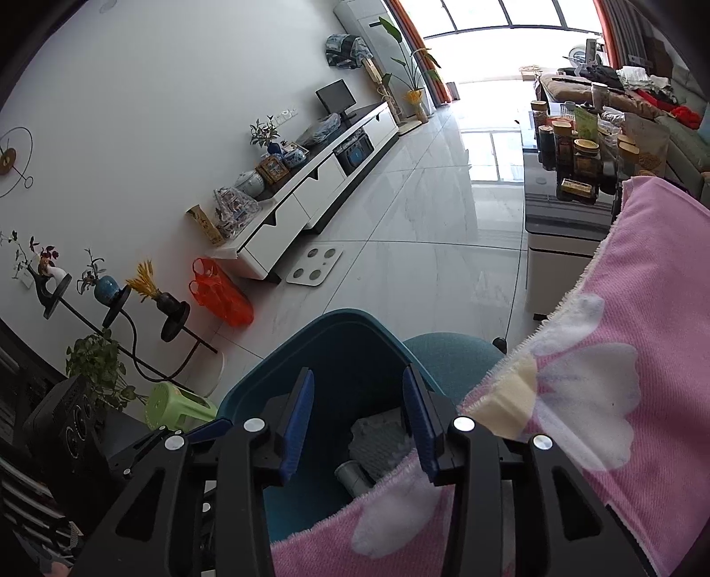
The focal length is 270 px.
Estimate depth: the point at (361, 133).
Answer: 179 centimetres
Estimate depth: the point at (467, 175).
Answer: 145 centimetres
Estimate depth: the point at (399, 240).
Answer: 133 centimetres
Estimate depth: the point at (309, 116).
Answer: 179 centimetres
